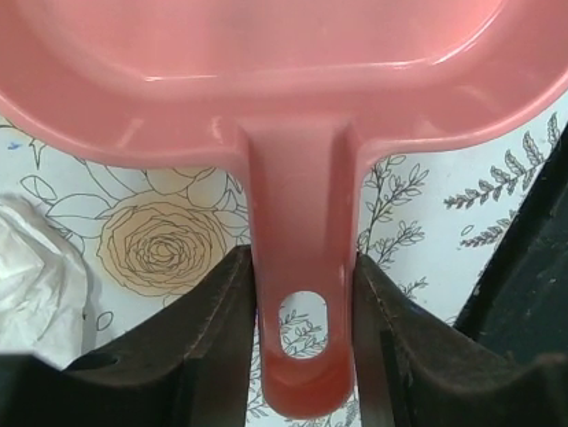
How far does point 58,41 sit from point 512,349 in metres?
0.207

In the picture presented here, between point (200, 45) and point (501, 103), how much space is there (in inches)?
2.88

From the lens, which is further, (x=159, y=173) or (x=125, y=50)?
(x=159, y=173)

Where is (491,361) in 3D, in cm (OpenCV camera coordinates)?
(2.9, 2.1, 7.5)

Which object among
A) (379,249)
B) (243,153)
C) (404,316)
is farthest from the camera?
(379,249)

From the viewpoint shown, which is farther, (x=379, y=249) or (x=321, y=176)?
(x=379, y=249)

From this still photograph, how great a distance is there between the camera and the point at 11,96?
0.113 m

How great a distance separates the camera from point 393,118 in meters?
0.124

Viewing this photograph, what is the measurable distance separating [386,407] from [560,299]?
17.8 centimetres

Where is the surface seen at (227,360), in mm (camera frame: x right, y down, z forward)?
(-9, 24, 89)

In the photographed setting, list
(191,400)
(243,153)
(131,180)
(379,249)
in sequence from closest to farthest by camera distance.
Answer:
1. (191,400)
2. (243,153)
3. (131,180)
4. (379,249)

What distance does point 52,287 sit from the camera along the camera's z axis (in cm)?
16.1

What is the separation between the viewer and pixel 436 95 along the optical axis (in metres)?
0.131

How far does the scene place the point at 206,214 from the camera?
165mm

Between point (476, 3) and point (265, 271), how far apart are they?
85 millimetres

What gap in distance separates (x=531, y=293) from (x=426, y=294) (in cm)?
4.9

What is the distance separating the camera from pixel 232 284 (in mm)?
114

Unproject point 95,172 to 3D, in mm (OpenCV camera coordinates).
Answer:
(-53, -12, 153)

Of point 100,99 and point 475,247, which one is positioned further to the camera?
point 475,247

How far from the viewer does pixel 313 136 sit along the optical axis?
12.5cm

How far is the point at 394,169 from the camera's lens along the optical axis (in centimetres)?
16.6

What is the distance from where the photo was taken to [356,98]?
133 millimetres

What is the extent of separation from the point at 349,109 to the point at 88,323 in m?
0.115
